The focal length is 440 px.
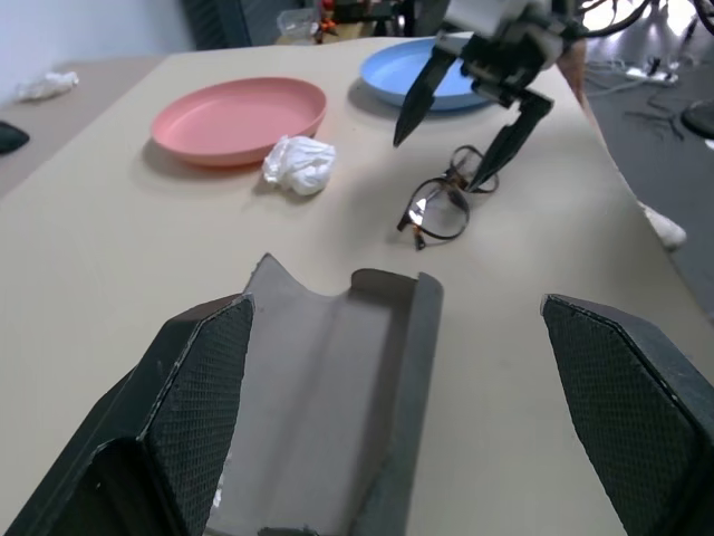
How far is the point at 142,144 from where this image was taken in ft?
1.604

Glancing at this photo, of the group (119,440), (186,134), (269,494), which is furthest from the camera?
(186,134)

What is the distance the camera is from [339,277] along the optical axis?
30.1 cm

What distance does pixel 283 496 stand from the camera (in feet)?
0.659

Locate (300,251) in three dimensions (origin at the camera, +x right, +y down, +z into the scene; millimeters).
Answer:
(-43, -14, 326)

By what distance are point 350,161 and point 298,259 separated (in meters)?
0.140

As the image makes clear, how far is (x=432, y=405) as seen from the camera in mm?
225

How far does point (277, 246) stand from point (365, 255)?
0.069m

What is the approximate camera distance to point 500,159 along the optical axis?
0.309 meters

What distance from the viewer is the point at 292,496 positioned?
201 millimetres

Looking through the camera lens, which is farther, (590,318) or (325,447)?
(325,447)

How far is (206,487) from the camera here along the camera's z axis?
0.072 meters

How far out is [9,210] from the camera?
418 millimetres

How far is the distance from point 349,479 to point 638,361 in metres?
0.166

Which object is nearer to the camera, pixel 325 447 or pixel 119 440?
pixel 119 440

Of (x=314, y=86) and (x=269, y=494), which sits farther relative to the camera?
(x=314, y=86)

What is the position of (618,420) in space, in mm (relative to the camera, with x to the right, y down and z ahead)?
(43, 25, 72)

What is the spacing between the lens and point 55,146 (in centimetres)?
51.4

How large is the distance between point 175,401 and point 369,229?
28.1 centimetres

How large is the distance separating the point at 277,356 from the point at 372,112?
1.092 feet

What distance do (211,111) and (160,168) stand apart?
11.9cm

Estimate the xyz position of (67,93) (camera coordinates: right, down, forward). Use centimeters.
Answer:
(-43.7, -26.7, 65.0)

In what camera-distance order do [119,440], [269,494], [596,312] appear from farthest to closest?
[269,494] > [596,312] > [119,440]
